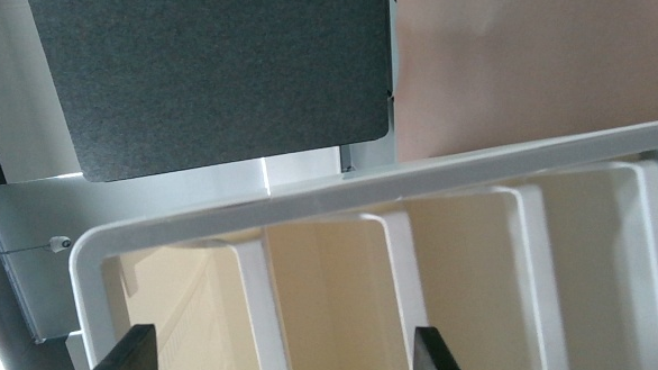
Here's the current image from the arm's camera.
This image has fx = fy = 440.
Does the top drawer at pixel (x=167, y=336) lie on the left-hand or right-hand side of the gripper?
A) right
B) left
-> B) left
If the hand keeps moving straight where it points, how far until the fingertips are level with the top drawer at pixel (x=167, y=336)?
A) 3.1 inches
B) 0.8 inches
C) 2.0 inches
D) 1.2 inches
-> A) 3.1 inches
